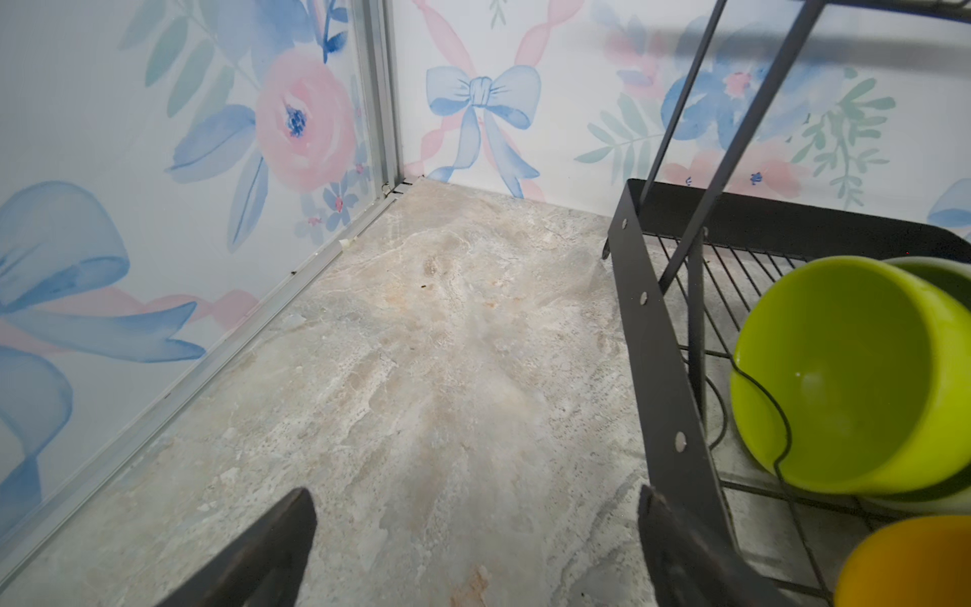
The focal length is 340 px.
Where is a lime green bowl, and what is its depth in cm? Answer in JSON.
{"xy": [854, 340], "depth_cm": 17.7}
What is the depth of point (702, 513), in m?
0.121
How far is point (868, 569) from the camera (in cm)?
13.2
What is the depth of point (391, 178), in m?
0.462
